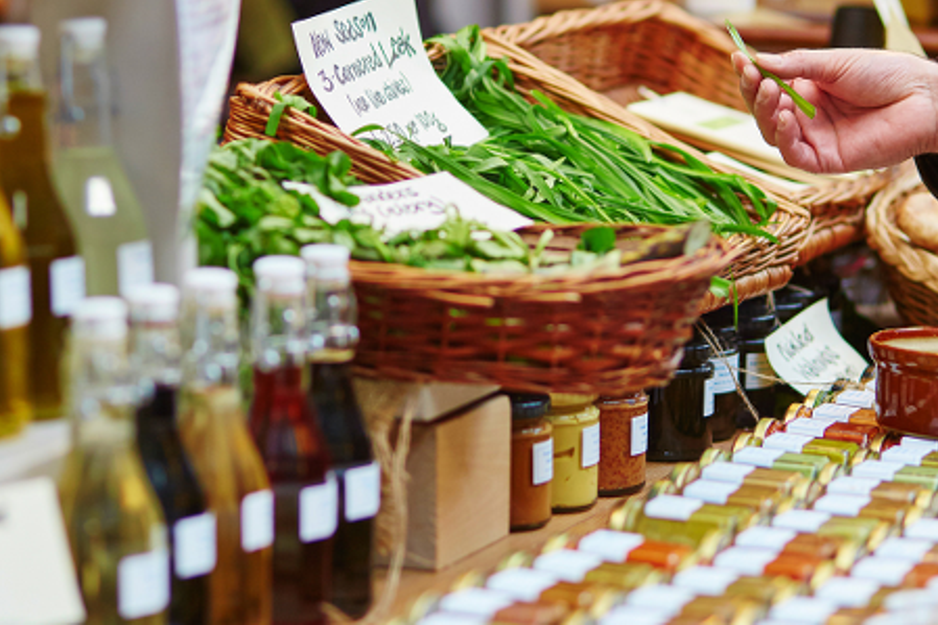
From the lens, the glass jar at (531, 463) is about 6.1 feet away.
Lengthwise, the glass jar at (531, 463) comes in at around 0.3 feet.
